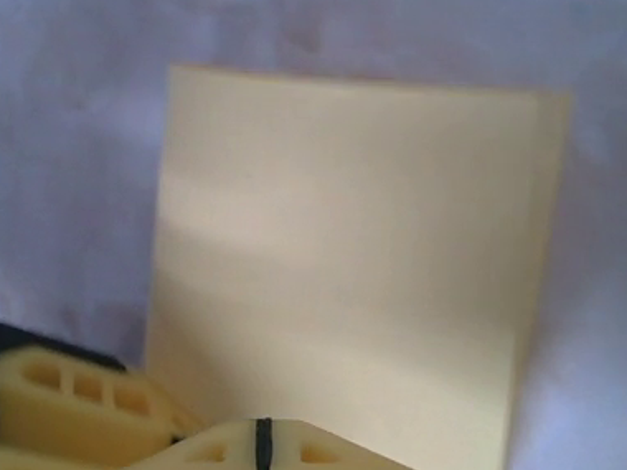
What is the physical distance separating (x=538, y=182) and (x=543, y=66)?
25mm

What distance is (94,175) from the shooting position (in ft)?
0.647

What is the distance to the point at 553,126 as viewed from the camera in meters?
0.128

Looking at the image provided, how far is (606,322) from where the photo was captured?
126 millimetres

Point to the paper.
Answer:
[353,254]

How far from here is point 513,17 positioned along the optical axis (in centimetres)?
13.5

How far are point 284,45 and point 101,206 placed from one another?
0.077 metres

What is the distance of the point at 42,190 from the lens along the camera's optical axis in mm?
210

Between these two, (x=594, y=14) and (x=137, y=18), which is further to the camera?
(x=137, y=18)

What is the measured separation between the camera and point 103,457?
0.152m

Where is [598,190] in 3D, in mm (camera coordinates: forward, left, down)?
(127, -54, -9)

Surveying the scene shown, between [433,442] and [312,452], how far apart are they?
0.061 metres

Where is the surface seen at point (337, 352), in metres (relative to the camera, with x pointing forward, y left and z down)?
(0.139, -0.005, 0.025)

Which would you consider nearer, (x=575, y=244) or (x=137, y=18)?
(x=575, y=244)

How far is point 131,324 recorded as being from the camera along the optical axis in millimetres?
188

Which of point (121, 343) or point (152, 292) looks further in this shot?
point (121, 343)

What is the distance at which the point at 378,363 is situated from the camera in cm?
13.6

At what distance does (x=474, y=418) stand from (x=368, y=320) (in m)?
0.028
